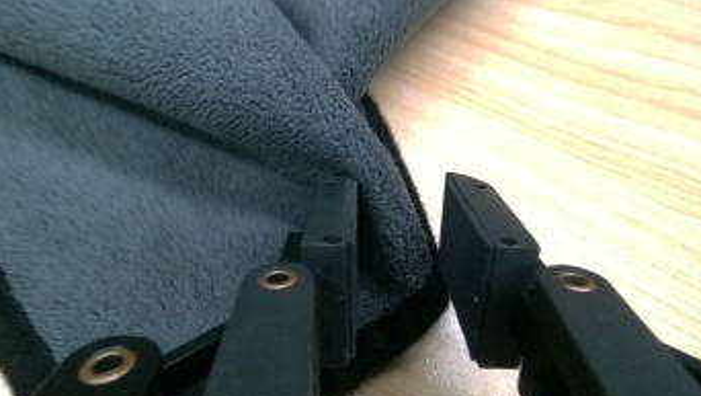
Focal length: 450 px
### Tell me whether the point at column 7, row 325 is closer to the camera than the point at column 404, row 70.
yes

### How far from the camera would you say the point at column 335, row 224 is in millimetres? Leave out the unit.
79

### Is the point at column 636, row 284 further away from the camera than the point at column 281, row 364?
yes

